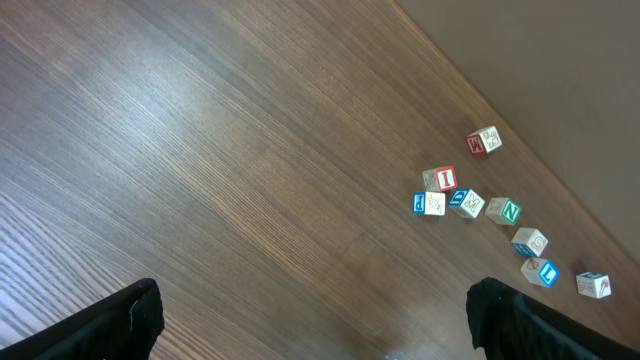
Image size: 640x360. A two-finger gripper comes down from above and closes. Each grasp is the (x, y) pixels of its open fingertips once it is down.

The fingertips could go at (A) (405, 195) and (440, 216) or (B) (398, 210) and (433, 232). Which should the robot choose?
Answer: A

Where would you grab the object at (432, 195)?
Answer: [[419, 219], [438, 162]]

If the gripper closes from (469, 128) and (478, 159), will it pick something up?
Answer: Yes

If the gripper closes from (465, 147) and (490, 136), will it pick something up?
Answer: Yes

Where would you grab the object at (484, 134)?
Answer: [[460, 132], [495, 150]]

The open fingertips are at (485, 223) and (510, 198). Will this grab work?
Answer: Yes

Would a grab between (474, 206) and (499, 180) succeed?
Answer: No

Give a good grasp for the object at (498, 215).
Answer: [[496, 191], [498, 230]]

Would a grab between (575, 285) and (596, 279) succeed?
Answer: Yes

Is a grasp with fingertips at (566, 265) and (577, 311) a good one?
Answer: No

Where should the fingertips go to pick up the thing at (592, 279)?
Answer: [[583, 262], [589, 302]]

